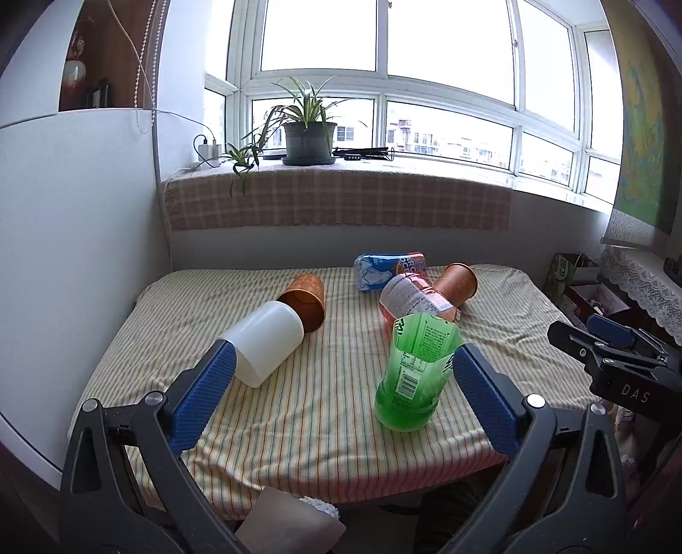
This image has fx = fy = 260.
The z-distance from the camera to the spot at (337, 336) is 36.7 centimeters.
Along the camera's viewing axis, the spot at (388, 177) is 56.8 centimeters out.
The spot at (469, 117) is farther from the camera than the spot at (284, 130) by 55.4 centimeters.
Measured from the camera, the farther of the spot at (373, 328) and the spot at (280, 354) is the spot at (373, 328).
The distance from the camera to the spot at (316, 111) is 58.2 centimeters.
